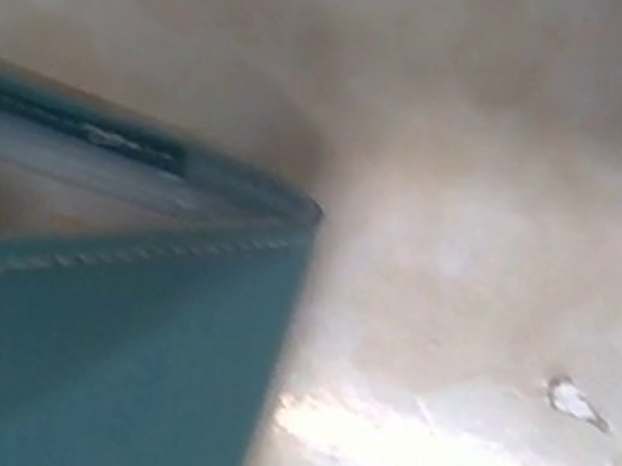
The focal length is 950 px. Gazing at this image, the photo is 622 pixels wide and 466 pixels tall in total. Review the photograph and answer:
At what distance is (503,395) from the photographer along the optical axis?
0.164m

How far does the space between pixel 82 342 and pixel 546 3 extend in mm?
87

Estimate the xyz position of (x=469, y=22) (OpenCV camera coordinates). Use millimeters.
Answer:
(25, -34, 150)

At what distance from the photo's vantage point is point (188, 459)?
0.154 metres

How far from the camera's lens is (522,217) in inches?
6.14

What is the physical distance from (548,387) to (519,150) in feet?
0.137

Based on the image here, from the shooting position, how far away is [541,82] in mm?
150

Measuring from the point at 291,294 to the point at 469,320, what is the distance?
31 mm

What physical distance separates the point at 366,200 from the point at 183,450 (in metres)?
0.051

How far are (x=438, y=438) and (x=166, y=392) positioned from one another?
5.4 centimetres

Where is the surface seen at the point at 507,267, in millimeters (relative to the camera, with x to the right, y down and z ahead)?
(33, 6, 159)

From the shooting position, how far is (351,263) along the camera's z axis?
16.4 centimetres

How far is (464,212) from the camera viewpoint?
0.158 meters

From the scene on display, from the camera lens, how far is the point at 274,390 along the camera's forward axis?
0.172m

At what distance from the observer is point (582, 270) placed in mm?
156

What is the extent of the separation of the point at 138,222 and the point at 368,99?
0.047 metres

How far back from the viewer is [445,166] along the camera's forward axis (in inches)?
6.16

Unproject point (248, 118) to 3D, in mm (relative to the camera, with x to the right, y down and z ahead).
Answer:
(-11, -19, 161)
